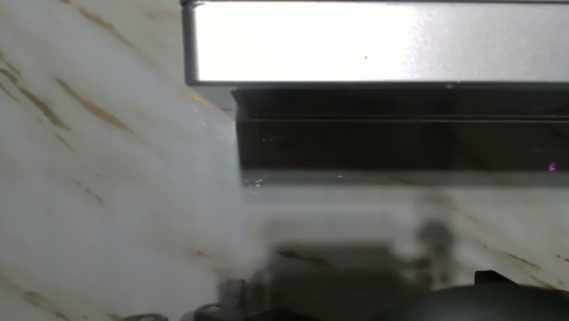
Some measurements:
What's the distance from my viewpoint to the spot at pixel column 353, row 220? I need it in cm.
42.9 cm
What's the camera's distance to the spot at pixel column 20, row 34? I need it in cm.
41.6 cm
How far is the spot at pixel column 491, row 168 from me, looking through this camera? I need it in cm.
43.3 cm
